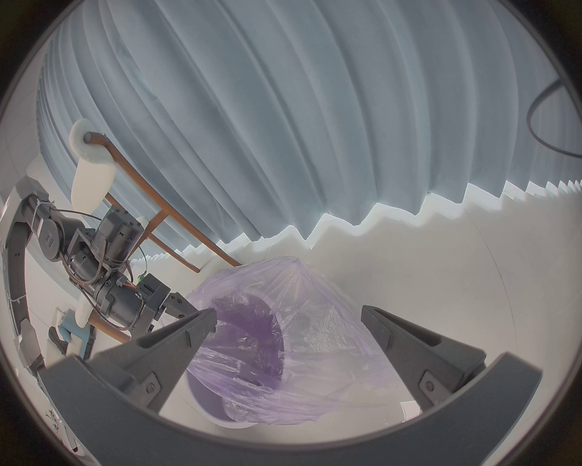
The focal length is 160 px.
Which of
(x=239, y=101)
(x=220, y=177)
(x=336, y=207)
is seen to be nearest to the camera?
(x=239, y=101)

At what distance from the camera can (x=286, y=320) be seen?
0.662 ft

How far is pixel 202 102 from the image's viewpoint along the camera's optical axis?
341 mm

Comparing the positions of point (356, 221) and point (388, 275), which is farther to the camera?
point (356, 221)

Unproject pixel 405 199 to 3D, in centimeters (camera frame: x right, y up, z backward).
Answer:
(36.6, 10.9, -42.7)

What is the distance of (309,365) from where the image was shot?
6.19 inches

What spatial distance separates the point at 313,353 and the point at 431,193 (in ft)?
2.206

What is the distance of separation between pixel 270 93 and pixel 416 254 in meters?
0.617

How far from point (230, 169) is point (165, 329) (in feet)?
1.682

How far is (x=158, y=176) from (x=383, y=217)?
951mm

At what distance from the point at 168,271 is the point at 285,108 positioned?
1298mm

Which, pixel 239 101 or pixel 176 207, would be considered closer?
pixel 239 101

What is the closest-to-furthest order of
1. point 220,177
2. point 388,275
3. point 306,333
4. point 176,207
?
1. point 306,333
2. point 388,275
3. point 220,177
4. point 176,207

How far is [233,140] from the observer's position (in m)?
0.441

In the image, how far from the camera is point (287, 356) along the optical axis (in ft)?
0.523

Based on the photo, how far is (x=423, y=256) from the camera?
0.365 metres

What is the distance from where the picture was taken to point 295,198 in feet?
1.626

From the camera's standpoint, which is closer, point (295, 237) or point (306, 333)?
point (306, 333)

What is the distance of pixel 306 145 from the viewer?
422mm

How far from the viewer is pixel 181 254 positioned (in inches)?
41.53

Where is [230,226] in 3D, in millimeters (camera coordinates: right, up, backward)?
(-297, 35, -740)

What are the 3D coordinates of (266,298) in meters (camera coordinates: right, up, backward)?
(-0.038, -0.101, -0.234)

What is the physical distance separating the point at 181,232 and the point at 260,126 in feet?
2.670
